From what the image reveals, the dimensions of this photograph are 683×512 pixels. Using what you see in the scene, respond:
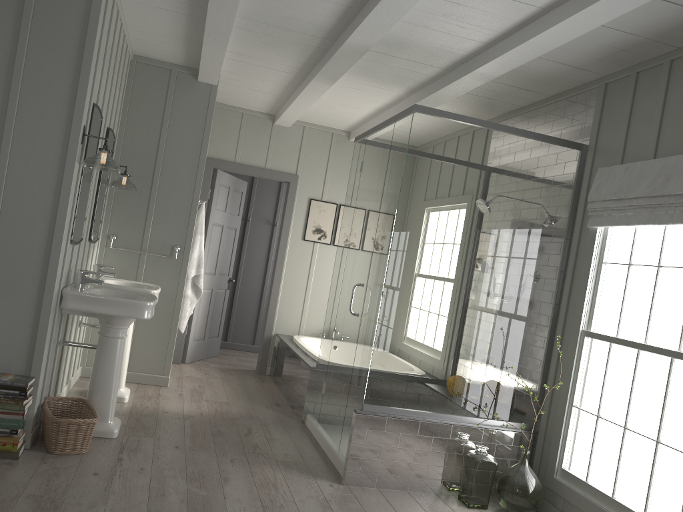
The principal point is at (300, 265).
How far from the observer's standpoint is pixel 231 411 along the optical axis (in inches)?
187

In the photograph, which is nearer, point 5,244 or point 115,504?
point 115,504

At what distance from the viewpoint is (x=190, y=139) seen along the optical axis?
5.14m

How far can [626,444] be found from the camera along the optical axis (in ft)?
10.3

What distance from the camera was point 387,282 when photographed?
3615 mm

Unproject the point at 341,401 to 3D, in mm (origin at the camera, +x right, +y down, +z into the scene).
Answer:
(283, 934, 4032)

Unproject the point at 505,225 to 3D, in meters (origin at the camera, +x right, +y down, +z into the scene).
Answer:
(1.31, -0.26, 3.76)

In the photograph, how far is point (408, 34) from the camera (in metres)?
3.61

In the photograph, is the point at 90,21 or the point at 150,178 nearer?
the point at 90,21

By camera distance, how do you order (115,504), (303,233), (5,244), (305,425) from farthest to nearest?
(303,233), (305,425), (5,244), (115,504)

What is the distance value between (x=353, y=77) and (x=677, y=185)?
2.45m

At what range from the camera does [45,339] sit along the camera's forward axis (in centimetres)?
330

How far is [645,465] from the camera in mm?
2998

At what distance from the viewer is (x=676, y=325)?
9.81 ft

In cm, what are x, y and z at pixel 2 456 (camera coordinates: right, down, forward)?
(-158, 101, 312)

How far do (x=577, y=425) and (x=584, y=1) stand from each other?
7.67 feet

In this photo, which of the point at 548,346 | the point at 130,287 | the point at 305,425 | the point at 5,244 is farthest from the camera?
the point at 305,425

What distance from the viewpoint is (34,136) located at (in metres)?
3.25

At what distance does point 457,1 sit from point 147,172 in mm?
2980

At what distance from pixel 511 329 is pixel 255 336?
14.3ft

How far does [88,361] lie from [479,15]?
4.00m

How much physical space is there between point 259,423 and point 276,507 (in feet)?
4.90

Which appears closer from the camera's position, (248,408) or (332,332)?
(332,332)
